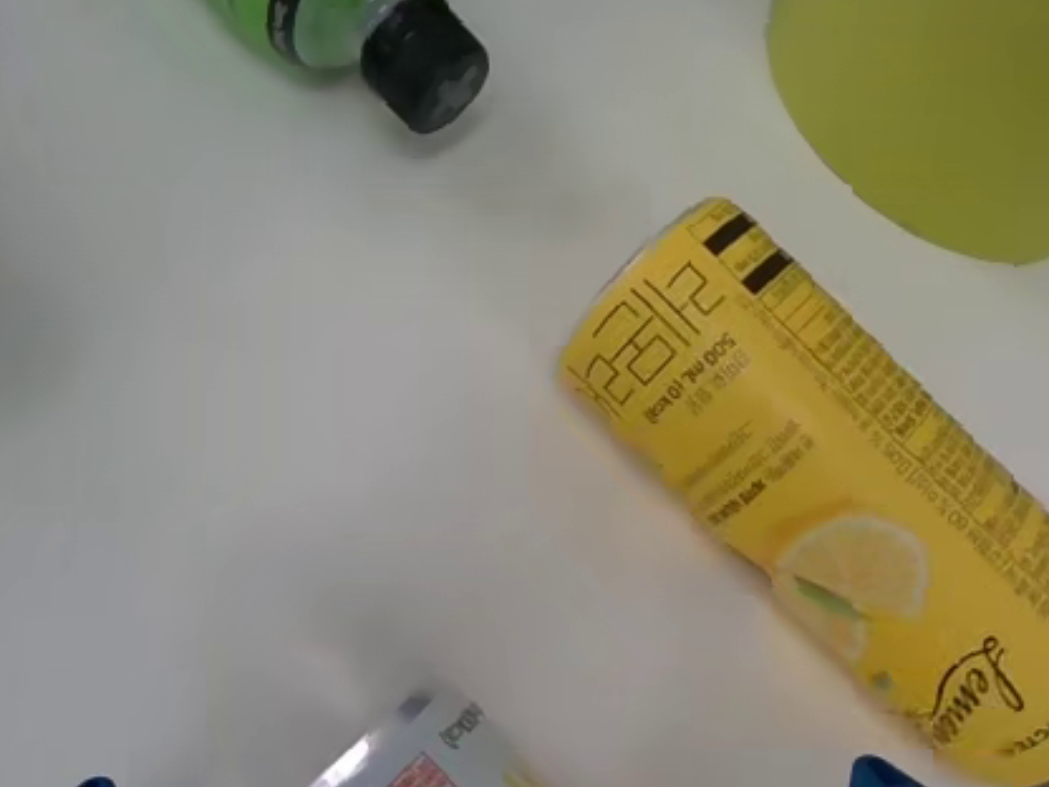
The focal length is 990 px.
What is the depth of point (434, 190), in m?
0.302
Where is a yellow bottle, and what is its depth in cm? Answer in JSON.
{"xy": [858, 495], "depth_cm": 23.3}
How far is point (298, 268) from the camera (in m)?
0.281
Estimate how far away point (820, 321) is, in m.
0.241
